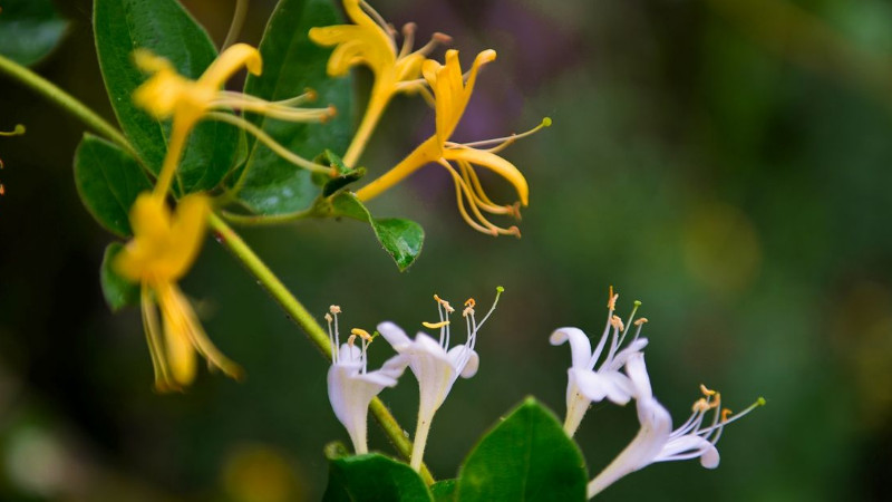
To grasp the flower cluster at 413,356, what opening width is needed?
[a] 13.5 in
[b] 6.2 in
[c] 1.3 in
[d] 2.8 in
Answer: [c]
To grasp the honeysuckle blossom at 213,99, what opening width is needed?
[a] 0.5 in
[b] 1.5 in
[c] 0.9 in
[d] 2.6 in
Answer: [c]
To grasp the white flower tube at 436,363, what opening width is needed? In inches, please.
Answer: 0.8 in
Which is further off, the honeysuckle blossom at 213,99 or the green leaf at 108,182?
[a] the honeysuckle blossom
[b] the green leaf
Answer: [b]
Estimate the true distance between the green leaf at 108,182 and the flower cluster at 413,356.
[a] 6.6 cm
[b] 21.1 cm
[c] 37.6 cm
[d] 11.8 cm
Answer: [a]
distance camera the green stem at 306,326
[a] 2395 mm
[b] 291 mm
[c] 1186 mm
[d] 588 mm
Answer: [b]
